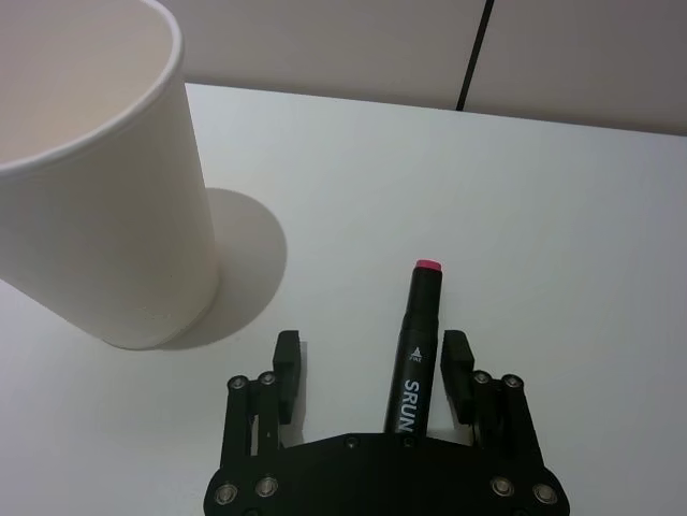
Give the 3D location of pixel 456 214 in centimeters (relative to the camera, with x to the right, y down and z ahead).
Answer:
(6.0, -2.4, 22.9)

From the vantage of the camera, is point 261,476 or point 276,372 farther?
point 276,372

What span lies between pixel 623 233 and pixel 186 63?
0.292 m

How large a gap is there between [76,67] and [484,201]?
0.644 feet

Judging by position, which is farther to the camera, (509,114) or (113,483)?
(509,114)

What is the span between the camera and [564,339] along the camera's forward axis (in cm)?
19.1

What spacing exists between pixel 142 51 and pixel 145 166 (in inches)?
1.97

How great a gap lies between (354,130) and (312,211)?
0.071 m

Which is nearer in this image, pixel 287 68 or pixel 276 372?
pixel 276 372

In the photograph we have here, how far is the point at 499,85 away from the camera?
270mm

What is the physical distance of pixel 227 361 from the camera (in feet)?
0.587

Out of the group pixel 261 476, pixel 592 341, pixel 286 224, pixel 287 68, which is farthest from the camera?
pixel 287 68

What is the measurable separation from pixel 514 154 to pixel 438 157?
0.158ft

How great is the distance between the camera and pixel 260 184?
0.781ft

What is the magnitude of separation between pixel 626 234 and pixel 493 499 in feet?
0.599

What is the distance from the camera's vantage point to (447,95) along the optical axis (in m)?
0.280

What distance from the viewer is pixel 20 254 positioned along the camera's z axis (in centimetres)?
10.5

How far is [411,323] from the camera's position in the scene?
0.175m

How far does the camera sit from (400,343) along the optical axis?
0.563ft

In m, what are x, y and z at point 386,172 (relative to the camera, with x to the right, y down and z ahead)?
(0.024, -0.050, 0.246)

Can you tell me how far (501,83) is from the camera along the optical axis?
0.268 metres

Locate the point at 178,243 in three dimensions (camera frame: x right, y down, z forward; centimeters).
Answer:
(-5.6, -0.5, 14.2)

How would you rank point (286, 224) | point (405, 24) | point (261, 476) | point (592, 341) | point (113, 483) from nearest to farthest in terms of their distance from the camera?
point (261, 476)
point (113, 483)
point (592, 341)
point (286, 224)
point (405, 24)
